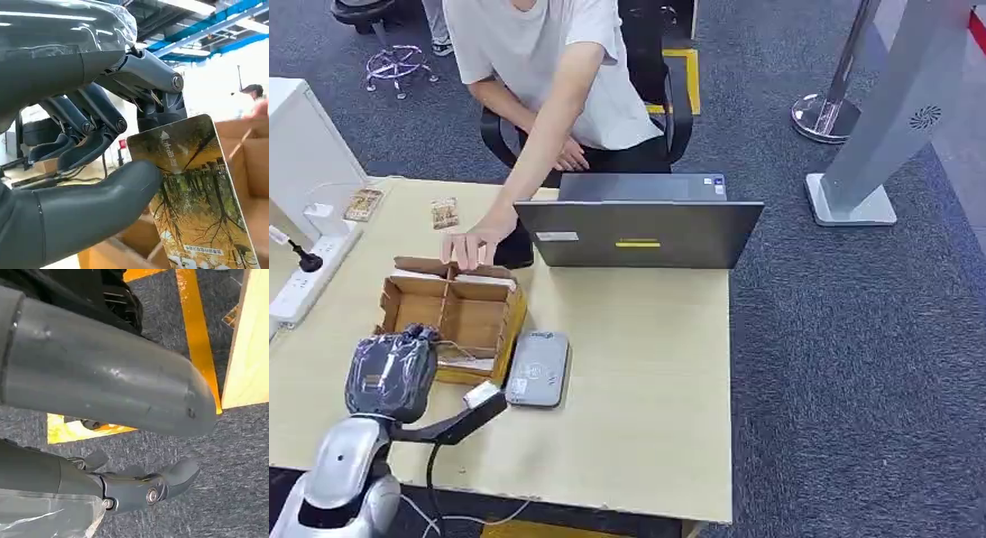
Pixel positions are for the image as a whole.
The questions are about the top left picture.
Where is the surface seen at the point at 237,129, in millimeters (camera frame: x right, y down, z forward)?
(104, -5, 232)

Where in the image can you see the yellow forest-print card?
[195,196]

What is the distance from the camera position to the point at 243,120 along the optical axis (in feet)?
0.747

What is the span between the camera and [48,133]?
1068mm

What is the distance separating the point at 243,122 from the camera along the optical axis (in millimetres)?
227

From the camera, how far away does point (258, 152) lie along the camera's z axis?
0.641ft

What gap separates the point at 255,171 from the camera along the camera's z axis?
0.657 ft

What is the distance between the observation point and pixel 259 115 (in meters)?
0.218

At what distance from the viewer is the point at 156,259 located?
0.476ft

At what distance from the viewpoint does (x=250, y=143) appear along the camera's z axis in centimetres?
20.0
